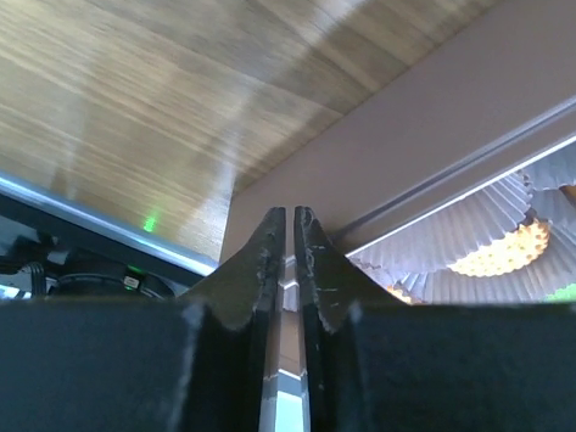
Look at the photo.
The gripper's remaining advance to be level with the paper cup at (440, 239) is 0.01m.
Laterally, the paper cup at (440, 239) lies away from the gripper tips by 0.06m to the right.
